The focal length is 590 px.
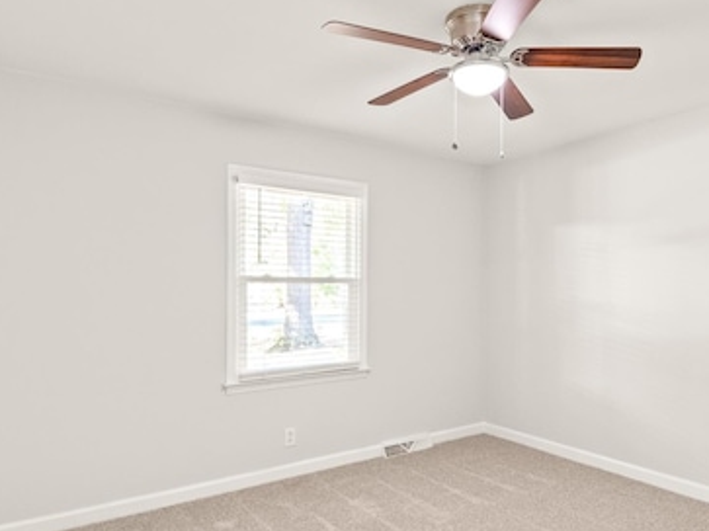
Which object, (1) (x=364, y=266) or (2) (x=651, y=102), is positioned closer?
(2) (x=651, y=102)

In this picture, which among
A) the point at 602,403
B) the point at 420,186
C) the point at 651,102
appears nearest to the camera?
the point at 651,102

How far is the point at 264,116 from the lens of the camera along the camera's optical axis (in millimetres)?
3975

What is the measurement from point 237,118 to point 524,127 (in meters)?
1.88

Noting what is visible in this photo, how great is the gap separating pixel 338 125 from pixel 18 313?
215 cm

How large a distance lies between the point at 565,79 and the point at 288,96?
1574 millimetres

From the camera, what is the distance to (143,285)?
3680mm

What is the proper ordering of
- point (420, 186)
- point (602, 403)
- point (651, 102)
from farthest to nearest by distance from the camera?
1. point (420, 186)
2. point (602, 403)
3. point (651, 102)

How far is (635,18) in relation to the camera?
7.58 ft

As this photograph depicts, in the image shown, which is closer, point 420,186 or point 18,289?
point 18,289

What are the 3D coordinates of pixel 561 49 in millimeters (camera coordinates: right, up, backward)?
(772, 798, -2110)

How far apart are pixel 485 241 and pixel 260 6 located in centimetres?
311

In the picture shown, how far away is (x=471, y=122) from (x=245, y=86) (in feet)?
4.61

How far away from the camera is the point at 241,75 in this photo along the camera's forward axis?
3259mm

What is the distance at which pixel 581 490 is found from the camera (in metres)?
3.51

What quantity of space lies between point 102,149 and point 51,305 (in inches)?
35.4

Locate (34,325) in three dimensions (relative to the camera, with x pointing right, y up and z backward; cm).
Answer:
(-164, -33, -341)

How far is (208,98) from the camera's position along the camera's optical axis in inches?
145

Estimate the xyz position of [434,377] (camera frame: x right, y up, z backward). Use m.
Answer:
(0.68, -0.94, -4.80)

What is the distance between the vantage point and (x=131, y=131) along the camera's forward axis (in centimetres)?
368

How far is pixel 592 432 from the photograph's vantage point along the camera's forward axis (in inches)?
158

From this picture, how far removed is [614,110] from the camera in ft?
11.3

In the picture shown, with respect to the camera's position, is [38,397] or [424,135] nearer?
[38,397]
